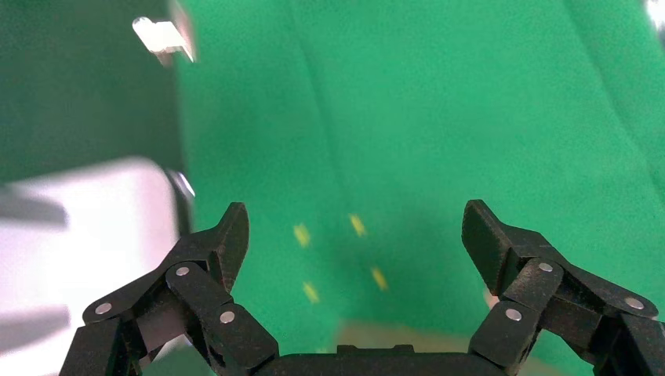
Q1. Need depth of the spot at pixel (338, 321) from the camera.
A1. 36.3 cm

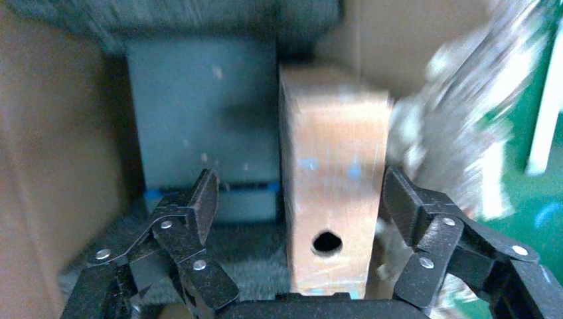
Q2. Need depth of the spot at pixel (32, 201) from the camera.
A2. 25.3 cm

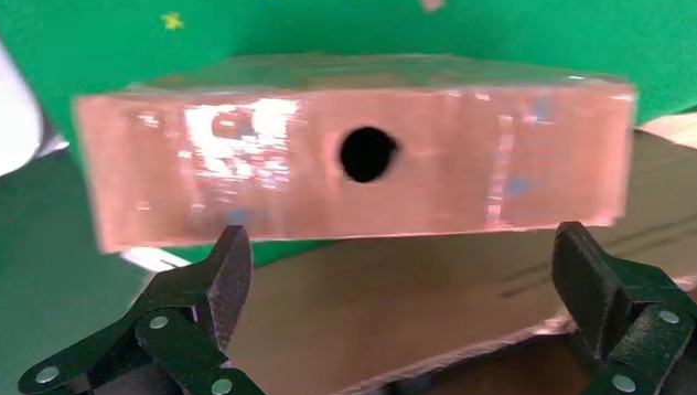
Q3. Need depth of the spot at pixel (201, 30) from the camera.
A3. 36.6 cm

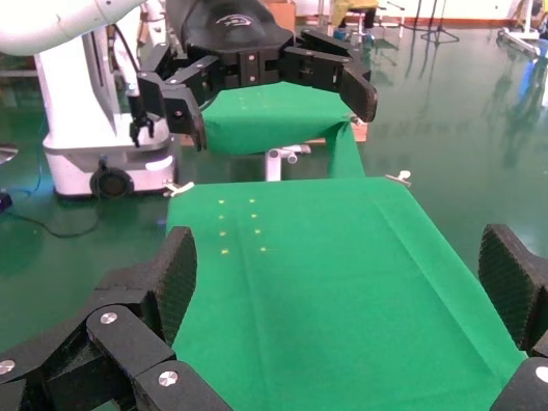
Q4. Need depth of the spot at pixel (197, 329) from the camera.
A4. 72.4 cm

